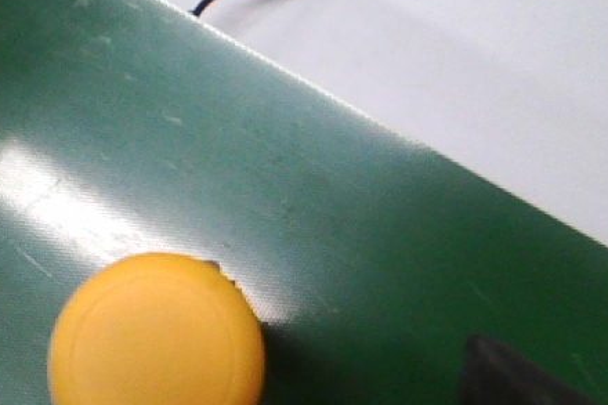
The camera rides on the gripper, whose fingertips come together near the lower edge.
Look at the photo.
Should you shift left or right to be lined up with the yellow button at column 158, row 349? Left, as far as I can tell.
